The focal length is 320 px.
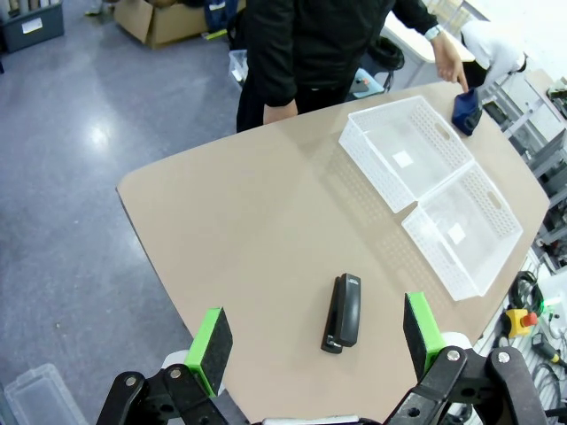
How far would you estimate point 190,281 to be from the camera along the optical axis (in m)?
0.439

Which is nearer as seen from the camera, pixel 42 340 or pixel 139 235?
pixel 139 235

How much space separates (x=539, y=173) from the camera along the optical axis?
2.051 meters

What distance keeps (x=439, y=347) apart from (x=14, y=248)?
1610 mm

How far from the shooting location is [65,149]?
138.3 cm

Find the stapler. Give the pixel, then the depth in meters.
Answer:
[343,312], 0.435 meters

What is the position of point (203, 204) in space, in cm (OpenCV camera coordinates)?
(-12.7, -2.1, 49.8)

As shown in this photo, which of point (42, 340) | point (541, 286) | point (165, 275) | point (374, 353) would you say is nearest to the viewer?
point (165, 275)

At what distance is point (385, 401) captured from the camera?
1.423ft

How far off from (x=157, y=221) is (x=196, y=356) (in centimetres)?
39.7

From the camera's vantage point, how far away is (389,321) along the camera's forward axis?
50.1cm

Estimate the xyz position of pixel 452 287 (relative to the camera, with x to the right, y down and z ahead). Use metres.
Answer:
(0.323, 0.134, 0.549)

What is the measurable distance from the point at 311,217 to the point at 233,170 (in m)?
0.156

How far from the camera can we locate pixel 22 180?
122.9 centimetres

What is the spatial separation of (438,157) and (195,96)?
4.953 ft

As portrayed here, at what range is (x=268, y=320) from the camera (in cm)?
44.6

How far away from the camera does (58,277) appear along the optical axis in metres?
1.107

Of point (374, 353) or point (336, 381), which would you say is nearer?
point (336, 381)
